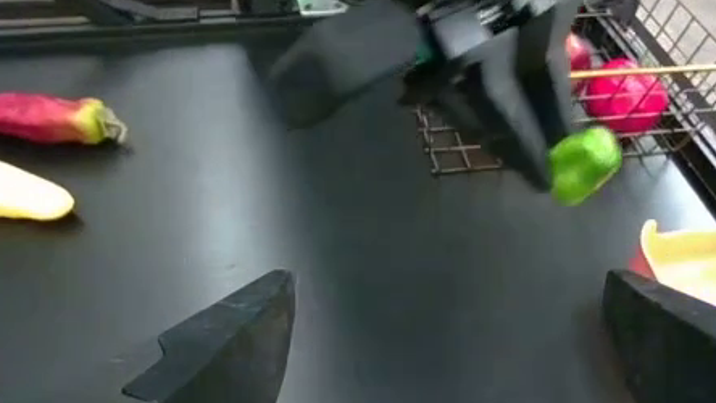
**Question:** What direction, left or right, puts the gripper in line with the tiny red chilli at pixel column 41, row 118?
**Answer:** Left

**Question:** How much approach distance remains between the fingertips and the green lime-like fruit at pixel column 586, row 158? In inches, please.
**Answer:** 4.6 in

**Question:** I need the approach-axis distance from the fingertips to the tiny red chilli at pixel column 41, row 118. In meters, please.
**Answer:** 0.298 m

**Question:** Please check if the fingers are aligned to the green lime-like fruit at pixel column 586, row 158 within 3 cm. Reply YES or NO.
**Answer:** NO

